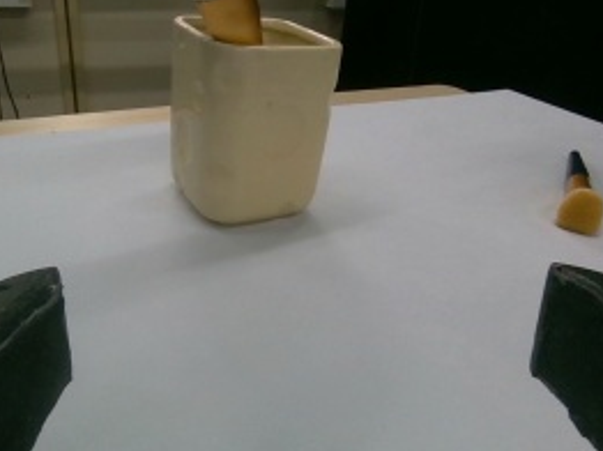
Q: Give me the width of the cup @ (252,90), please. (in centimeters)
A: Best guess: 9.7 centimeters.
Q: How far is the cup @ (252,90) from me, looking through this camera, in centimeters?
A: Roughly 26.3 centimeters from the viewpoint.
